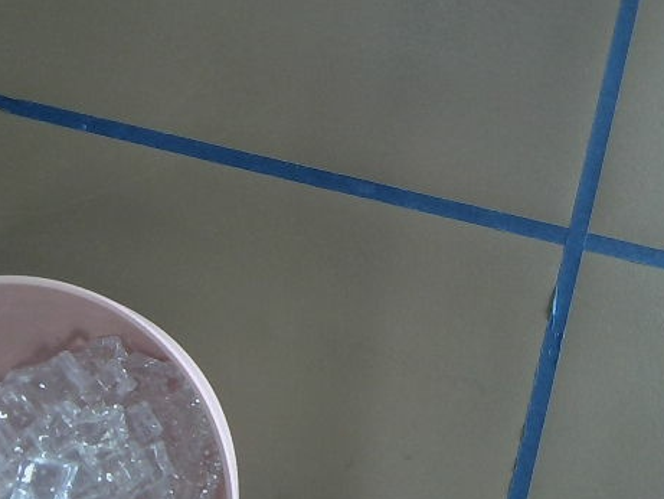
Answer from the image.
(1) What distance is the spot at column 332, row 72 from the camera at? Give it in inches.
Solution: 15.1 inches
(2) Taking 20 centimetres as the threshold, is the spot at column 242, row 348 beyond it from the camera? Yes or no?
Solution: Yes
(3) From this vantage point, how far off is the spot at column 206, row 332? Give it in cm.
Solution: 38.5 centimetres
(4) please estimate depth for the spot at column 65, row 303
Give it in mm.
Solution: 307 millimetres
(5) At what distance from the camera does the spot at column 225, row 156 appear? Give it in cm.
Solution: 38.7 centimetres
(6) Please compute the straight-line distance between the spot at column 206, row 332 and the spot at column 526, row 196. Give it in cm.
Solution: 19.7 centimetres
